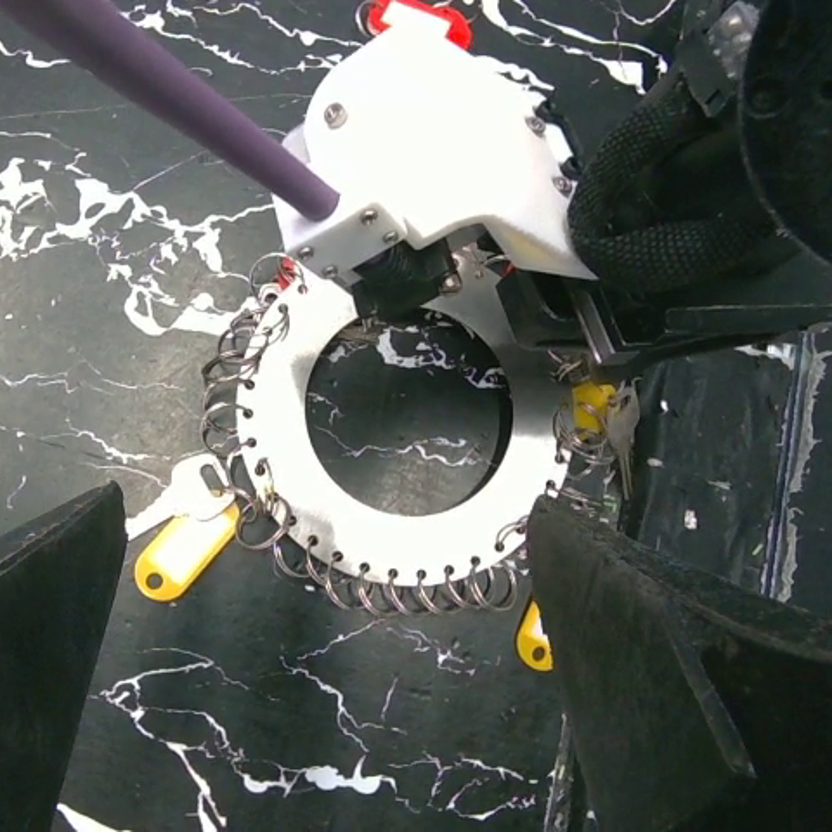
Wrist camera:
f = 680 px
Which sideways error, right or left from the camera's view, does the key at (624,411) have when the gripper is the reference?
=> right
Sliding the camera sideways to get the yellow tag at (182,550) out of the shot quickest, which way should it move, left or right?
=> right
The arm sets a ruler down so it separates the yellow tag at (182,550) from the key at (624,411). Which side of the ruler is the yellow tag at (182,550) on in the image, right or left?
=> left
